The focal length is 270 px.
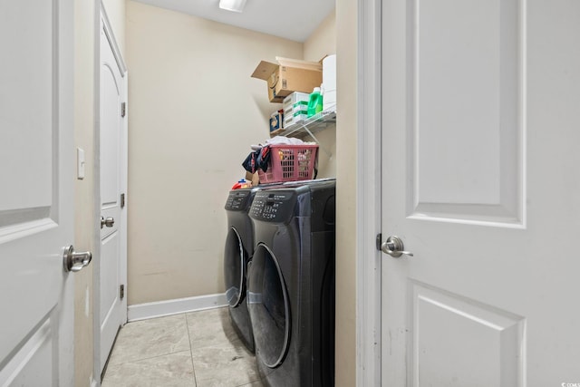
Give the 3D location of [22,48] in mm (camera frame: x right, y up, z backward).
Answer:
(-489, 265, -495)

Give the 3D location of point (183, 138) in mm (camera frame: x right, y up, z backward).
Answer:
(-974, 506, -2482)

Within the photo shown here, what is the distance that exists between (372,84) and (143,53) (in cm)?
224

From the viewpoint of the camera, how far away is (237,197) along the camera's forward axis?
6.50 feet

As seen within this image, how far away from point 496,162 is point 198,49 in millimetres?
2629

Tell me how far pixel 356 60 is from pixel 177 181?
6.48ft

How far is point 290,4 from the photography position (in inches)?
90.9

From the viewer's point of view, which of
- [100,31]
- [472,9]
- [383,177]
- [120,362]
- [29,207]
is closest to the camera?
[29,207]

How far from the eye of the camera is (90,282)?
1.32 metres

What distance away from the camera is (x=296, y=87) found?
7.49ft

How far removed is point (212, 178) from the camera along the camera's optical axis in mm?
2582

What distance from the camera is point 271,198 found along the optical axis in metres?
1.29

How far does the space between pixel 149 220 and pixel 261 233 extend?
1.48 m

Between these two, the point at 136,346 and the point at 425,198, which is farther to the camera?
the point at 136,346

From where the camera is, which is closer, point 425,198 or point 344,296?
point 425,198

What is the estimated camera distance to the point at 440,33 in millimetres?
751

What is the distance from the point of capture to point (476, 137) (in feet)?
2.19

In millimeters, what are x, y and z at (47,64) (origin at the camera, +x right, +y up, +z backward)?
(-532, 283, -596)

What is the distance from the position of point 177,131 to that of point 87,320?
1.66 m

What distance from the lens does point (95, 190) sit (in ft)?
4.57

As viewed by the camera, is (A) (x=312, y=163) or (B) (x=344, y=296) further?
(A) (x=312, y=163)

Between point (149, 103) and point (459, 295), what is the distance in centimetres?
258

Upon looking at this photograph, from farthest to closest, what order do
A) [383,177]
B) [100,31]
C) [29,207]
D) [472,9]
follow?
[100,31]
[383,177]
[472,9]
[29,207]
